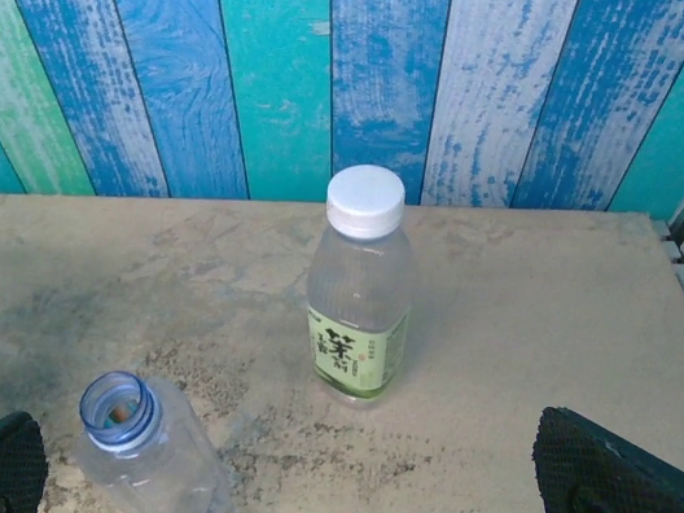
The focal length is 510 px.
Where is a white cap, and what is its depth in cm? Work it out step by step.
Position in the image: (365, 194)
Endpoints: (328, 202), (403, 202)
Apparent size = 403 - 328 = 75 px
Physical size ≈ 3.8 cm
Depth = focal length · physical size / apparent size = 510 · 3.8 / 75 = 25.8 cm
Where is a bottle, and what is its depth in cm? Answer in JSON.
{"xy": [144, 448], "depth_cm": 22.1}
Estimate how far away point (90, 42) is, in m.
0.473
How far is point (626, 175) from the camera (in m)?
0.491
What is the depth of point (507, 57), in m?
0.427
